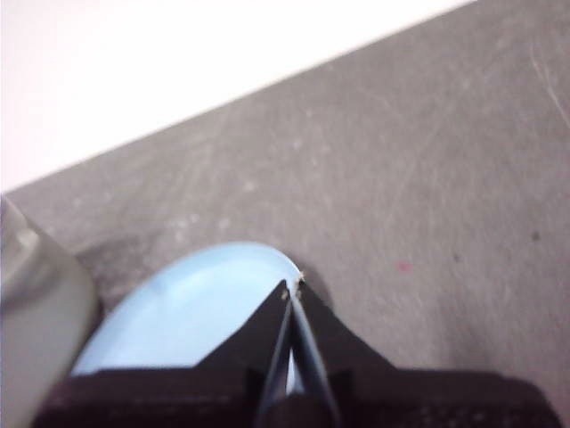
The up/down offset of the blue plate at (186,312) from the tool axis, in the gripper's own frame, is 13.7 cm down.
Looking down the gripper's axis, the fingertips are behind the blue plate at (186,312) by 18.3 cm.
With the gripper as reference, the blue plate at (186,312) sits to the left.
